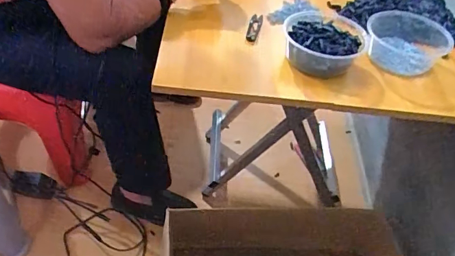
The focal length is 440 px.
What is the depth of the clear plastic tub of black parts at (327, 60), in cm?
81.7
